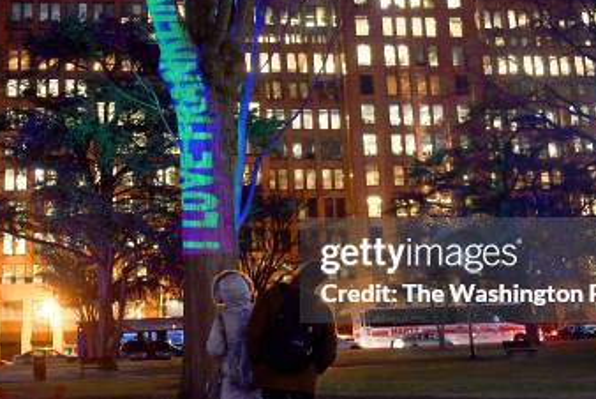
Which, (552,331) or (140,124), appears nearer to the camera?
(140,124)

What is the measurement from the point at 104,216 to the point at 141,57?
6.21m

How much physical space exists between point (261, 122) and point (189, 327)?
20.9 meters

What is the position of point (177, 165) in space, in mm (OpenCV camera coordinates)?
(-4392, -1246, 32480)

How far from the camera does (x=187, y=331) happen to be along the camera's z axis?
470 inches

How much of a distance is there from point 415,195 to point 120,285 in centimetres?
2155

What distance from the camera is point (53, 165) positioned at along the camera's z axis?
111 ft

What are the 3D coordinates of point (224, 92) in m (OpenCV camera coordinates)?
(-0.99, -1.45, 12.15)

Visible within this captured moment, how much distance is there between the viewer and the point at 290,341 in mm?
6533

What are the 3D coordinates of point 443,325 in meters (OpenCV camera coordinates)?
(9.85, 8.58, 63.59)

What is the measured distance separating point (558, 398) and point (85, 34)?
2302 cm

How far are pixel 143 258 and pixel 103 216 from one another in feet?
13.5

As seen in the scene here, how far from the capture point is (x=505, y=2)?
35.2 m

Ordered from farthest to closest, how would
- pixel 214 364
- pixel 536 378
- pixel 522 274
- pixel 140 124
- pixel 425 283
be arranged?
pixel 425 283, pixel 522 274, pixel 140 124, pixel 536 378, pixel 214 364

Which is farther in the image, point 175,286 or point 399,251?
point 399,251

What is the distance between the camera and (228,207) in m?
12.1

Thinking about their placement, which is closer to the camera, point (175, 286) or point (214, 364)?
point (214, 364)

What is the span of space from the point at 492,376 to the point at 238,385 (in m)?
19.8

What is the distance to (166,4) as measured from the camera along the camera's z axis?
39.2 feet

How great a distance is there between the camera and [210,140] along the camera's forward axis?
12.1 m

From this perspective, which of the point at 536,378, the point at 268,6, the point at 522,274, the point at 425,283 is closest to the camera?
the point at 268,6

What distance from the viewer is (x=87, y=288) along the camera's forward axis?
44.0m

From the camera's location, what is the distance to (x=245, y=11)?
12439mm
